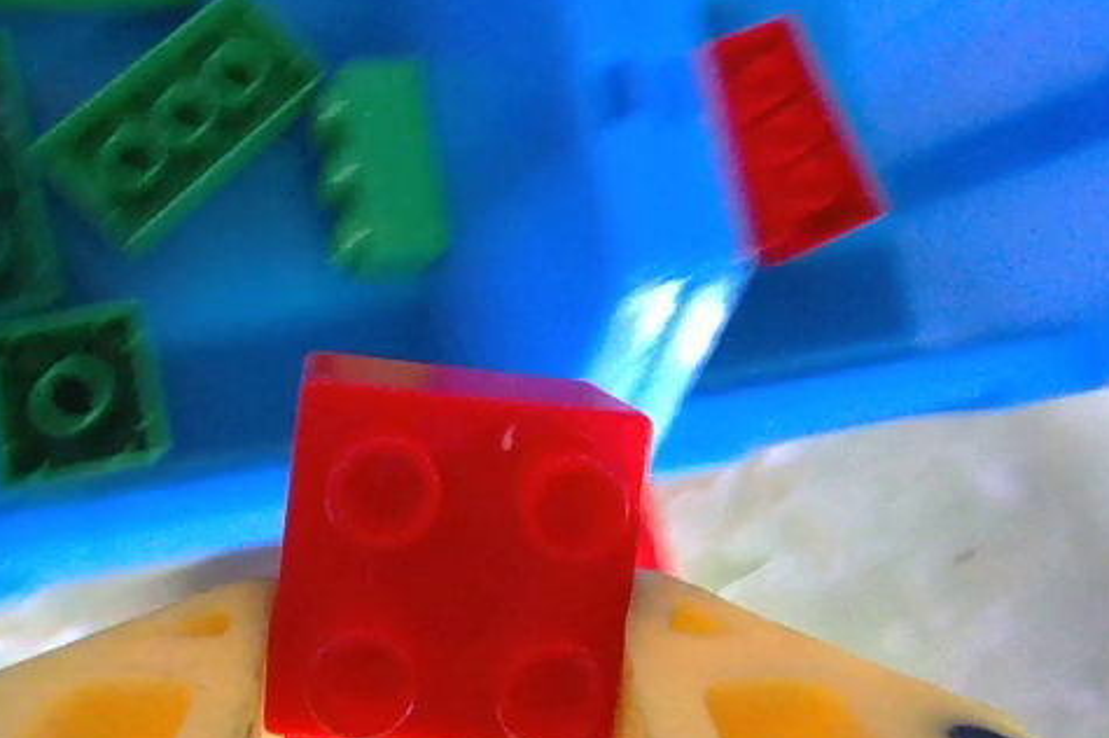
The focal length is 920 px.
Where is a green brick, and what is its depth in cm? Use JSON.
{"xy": [220, 87], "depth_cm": 22.2}
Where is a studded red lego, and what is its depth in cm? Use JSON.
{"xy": [458, 559], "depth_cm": 7.8}
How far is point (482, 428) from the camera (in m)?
0.077
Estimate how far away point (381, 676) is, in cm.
7.7
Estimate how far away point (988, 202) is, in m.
0.251
